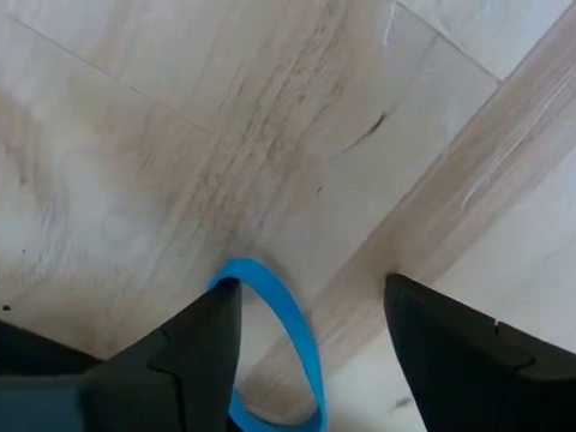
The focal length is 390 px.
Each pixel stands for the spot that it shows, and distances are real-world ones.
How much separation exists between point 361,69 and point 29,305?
0.349 ft

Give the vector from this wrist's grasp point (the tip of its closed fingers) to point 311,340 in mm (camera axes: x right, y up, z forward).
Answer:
(1, -16, 5)

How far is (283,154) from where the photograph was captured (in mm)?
88

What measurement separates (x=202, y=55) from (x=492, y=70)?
0.198ft

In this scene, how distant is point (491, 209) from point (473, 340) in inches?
1.71

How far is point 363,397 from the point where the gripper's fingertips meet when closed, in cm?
5.1

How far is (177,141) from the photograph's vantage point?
8.5cm

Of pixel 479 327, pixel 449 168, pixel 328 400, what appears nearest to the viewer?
pixel 479 327

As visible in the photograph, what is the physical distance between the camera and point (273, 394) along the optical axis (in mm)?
129

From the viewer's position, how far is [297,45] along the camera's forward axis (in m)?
0.078

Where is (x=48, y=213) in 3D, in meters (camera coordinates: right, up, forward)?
(-0.058, 0.001, 0.092)

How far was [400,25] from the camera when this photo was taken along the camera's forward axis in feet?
0.254

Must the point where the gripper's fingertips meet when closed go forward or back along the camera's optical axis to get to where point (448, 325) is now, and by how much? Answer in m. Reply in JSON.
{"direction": "back", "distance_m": 0.035}

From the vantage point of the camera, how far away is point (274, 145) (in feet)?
0.287

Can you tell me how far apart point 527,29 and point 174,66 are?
71mm

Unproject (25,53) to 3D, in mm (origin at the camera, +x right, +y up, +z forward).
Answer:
(-52, 32, 75)

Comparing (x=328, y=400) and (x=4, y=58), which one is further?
(x=328, y=400)

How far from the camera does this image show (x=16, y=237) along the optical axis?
0.095 metres

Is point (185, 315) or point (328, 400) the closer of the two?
point (185, 315)

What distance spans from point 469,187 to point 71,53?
0.305 feet

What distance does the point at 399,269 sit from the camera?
0.106 metres

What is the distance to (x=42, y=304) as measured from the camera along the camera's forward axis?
10.5 cm

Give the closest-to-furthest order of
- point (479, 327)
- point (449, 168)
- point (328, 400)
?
point (479, 327)
point (449, 168)
point (328, 400)

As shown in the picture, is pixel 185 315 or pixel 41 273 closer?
pixel 185 315

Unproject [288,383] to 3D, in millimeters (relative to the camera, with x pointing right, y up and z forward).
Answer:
(0, -55, 127)

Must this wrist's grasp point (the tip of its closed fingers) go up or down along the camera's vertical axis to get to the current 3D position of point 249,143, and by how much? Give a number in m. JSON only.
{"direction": "up", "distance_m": 0.036}

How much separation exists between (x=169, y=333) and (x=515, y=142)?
0.086 metres
